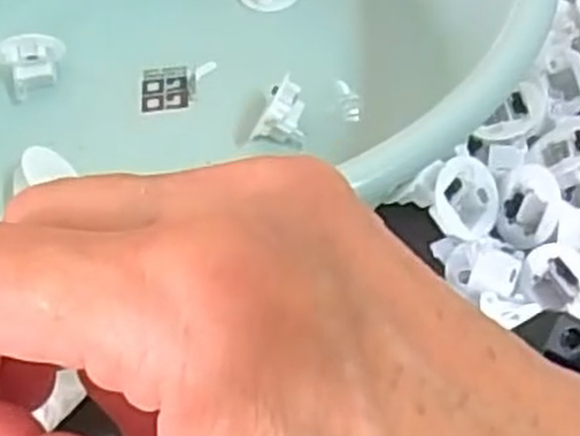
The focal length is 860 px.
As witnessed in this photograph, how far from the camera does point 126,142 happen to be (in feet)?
1.278

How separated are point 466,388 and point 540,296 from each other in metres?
0.208

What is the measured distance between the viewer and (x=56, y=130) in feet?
1.288

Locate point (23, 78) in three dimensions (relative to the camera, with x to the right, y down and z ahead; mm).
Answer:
(-125, -65, 397)

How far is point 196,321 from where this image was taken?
11.4 centimetres

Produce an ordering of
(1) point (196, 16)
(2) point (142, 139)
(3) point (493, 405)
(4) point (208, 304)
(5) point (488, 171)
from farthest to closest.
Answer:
1. (1) point (196, 16)
2. (2) point (142, 139)
3. (5) point (488, 171)
4. (3) point (493, 405)
5. (4) point (208, 304)

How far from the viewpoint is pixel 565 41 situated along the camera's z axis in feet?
1.270

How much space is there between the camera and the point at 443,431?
0.129 m

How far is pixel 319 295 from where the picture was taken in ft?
0.403

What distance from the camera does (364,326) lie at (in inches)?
4.94

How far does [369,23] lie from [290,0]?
1.83 inches

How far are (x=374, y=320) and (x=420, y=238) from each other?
0.760ft

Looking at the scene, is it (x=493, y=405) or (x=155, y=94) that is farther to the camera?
(x=155, y=94)

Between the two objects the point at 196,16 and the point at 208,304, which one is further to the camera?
the point at 196,16

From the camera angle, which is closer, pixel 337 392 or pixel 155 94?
pixel 337 392

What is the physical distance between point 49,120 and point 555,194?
22.5cm

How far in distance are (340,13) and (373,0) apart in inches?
0.69

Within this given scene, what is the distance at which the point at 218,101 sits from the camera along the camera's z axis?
0.399 meters

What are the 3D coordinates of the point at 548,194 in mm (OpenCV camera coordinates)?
(99, -9, 337)

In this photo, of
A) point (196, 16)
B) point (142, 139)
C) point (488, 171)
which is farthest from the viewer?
point (196, 16)

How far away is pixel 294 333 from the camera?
11.9cm

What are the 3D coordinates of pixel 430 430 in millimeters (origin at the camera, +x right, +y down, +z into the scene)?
(20, 31, 128)
